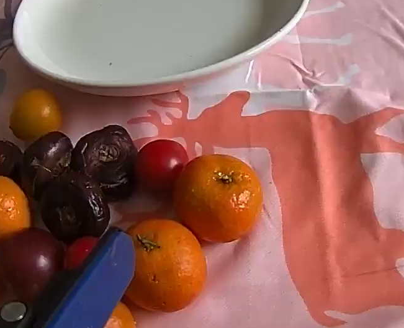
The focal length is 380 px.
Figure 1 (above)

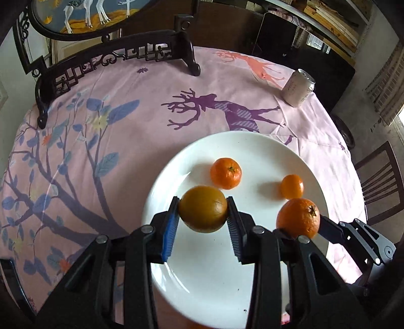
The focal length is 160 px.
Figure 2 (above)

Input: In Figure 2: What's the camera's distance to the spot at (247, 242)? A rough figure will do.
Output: 7 cm
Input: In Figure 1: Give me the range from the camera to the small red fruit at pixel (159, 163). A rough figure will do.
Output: 21 cm
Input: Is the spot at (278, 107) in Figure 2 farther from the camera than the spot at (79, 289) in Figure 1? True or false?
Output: true
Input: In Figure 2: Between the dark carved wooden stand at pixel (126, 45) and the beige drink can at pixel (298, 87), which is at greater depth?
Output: the beige drink can
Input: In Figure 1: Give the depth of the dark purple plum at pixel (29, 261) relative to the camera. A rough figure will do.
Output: 17 cm
